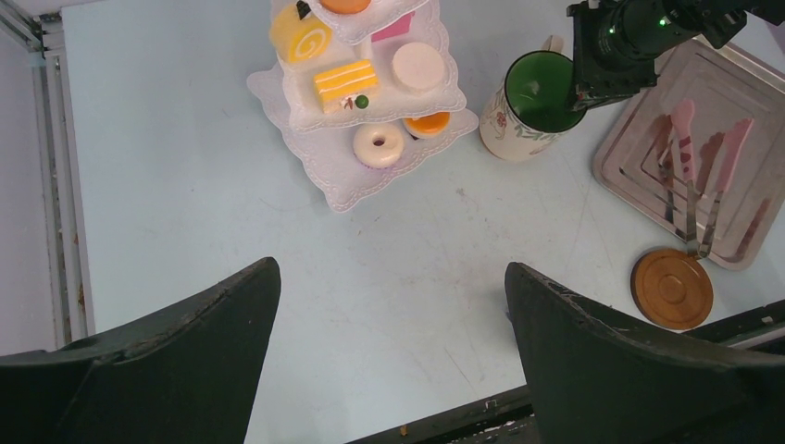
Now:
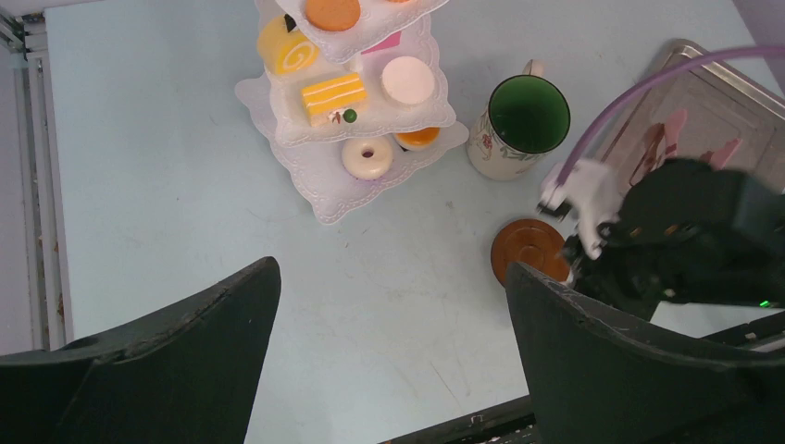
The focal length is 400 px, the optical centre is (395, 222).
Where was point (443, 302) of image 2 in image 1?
[456, 288]
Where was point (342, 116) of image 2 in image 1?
[354, 101]
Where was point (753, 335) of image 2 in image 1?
[770, 319]
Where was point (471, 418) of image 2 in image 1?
[485, 403]
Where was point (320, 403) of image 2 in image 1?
[336, 389]
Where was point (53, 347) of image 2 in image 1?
[75, 336]
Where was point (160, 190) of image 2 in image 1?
[175, 181]
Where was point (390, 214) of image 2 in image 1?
[401, 201]
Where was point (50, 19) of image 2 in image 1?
[66, 18]
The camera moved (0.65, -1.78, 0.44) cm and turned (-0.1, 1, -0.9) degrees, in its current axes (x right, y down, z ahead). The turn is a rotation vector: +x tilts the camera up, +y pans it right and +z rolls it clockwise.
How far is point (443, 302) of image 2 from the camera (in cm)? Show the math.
Match in image 1: (456, 288)
Lens distortion: small
With the camera's turn undone = (456, 288) rotated by (0.1, -1, 0.9) degrees = (448, 288)
Disparity in y = 288 - 302 = -14 px
Pixels from centre = 288 - 222 = 66 px
Depth = (focal length * move down - pixels from centre * move ahead) / disparity = (400 * (-1.78) - 66 * 0.44) / (-14) = (-712 - 29.04) / (-14) = -741.04 / (-14) = 52.9 cm
